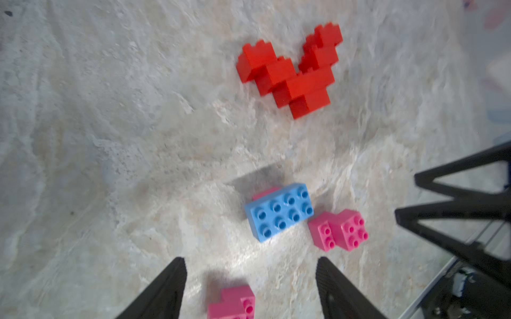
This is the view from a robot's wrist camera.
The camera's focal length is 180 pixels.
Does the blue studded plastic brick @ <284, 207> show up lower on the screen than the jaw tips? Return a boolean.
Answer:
false
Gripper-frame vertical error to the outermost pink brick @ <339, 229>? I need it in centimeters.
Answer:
down by 6.5 cm
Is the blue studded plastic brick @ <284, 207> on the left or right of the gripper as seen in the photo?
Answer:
right
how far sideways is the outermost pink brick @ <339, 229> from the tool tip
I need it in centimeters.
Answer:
right by 9.8 cm
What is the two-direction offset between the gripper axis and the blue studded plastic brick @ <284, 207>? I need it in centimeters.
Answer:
right by 3.2 cm / down by 2.6 cm
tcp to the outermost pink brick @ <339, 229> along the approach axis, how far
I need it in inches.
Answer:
around 3.3 in
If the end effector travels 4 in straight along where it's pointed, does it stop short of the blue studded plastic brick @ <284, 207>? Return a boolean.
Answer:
false
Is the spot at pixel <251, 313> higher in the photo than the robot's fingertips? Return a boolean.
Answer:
false
